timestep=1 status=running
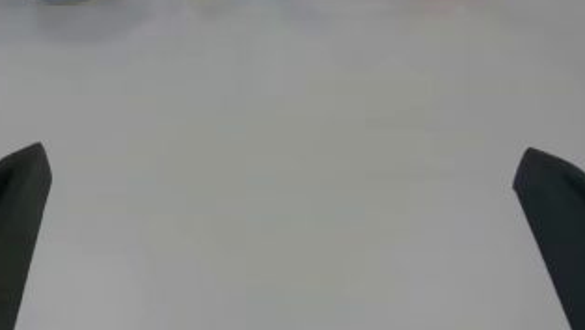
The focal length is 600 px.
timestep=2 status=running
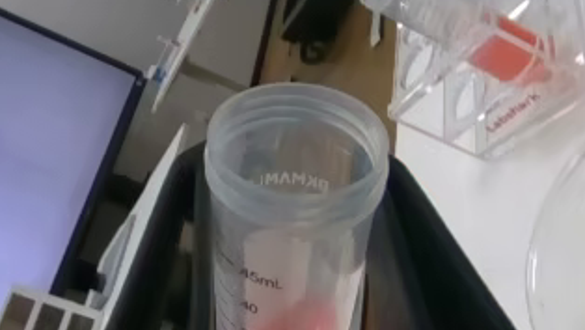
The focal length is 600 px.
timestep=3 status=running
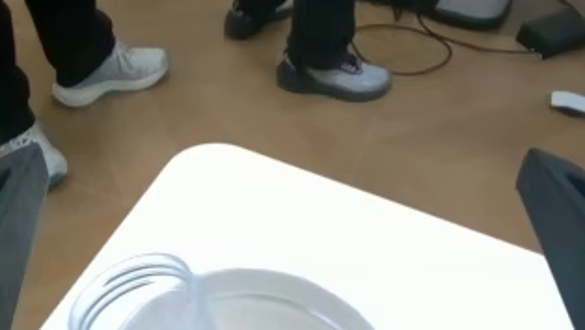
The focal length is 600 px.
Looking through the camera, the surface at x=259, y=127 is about 138.4 centimetres away.
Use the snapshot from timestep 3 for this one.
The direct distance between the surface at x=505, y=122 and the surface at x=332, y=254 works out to 132.4 centimetres.
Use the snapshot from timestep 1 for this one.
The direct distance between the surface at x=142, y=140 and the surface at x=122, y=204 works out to 5.3 centimetres.
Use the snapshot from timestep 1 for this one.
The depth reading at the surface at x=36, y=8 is 46.6 centimetres.
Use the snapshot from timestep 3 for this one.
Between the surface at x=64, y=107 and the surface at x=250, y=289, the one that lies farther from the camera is the surface at x=64, y=107.
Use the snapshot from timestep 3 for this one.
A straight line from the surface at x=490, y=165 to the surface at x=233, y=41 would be 71.4 centimetres long.
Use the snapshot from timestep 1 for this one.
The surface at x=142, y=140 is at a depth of 35.0 centimetres.
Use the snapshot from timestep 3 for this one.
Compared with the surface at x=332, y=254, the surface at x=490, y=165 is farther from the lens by 110.8 centimetres.
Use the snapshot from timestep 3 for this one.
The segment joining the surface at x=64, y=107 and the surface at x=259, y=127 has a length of 45.5 centimetres.
